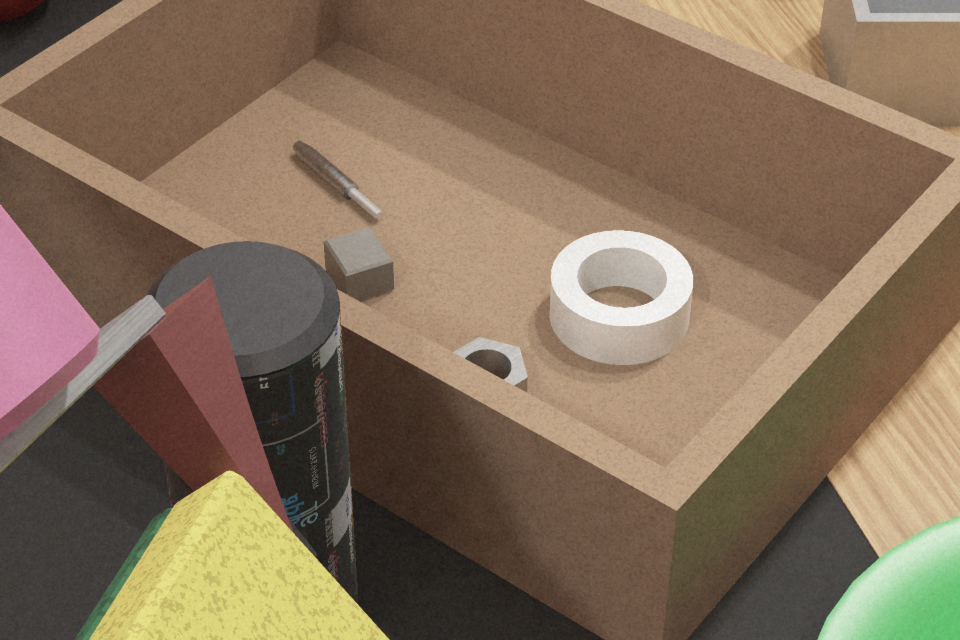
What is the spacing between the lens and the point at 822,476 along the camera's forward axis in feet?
2.132

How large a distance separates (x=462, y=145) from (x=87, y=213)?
0.177 m

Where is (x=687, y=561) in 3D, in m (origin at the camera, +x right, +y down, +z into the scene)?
(0.061, 0.071, 0.571)

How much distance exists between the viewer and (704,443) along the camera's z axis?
56.2cm

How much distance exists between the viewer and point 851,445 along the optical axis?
0.663m

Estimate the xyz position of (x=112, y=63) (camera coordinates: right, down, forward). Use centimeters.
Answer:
(-13.5, -9.4, 71.5)

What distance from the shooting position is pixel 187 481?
419mm

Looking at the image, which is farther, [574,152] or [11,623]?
[574,152]

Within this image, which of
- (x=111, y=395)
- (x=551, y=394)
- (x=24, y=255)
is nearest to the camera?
(x=24, y=255)

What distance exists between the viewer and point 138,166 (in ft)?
2.474

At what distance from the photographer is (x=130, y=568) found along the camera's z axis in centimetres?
39.3

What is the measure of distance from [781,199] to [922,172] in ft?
0.210

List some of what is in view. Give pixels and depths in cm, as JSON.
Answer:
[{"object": "block", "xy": [359, 264], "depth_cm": 70.1}, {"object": "plug", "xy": [334, 177], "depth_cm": 75.2}]

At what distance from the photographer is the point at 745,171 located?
722 mm

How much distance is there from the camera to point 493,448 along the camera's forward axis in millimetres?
583

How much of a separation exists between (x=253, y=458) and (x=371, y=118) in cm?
38.5

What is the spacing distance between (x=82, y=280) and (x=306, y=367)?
0.199m

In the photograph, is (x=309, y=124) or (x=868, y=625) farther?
(x=309, y=124)
